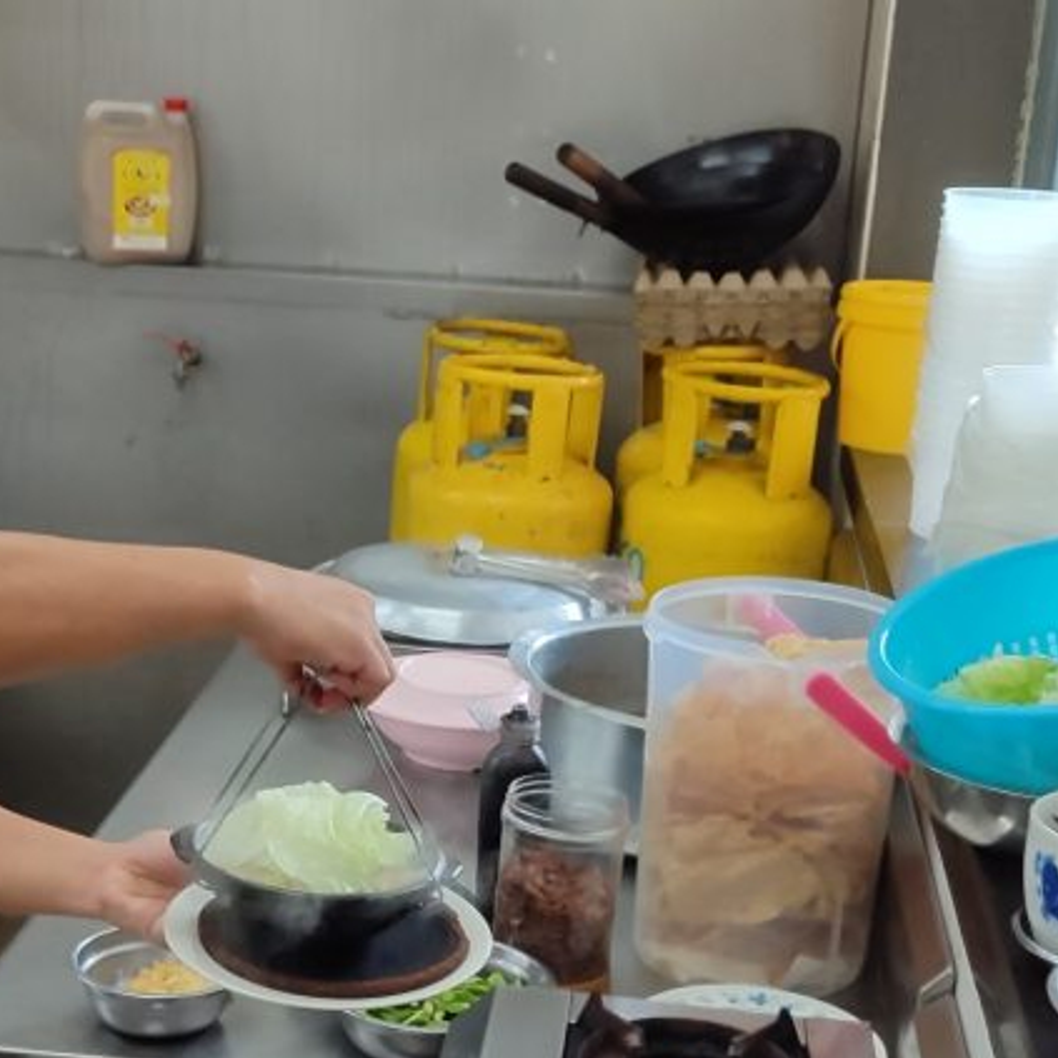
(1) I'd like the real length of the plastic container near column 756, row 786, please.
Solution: It's 1.0 feet long.
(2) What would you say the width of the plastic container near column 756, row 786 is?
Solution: I'd say 0.6 feet.
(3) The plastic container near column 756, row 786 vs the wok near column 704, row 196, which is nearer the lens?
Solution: Should be the plastic container.
